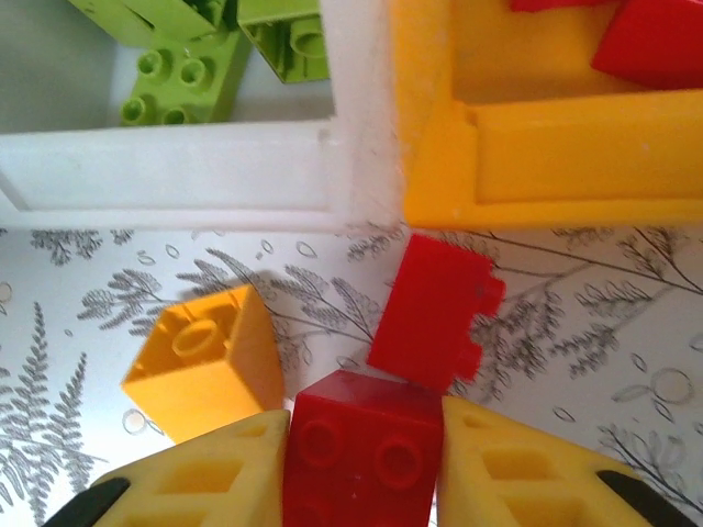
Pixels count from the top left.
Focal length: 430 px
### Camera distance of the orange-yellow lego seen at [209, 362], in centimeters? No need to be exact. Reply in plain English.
About 10 centimeters from the camera.

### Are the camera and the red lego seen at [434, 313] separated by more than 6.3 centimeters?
Yes

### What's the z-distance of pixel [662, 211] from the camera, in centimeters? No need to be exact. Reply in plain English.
Roughly 8 centimeters from the viewpoint.

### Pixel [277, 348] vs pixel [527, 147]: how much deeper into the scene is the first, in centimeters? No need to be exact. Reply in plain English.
6 centimeters behind.

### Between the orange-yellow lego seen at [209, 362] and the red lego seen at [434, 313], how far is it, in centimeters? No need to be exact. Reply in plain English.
6 centimeters

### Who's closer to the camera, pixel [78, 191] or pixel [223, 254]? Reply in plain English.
pixel [78, 191]

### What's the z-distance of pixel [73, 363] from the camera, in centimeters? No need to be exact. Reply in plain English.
Approximately 15 centimeters.

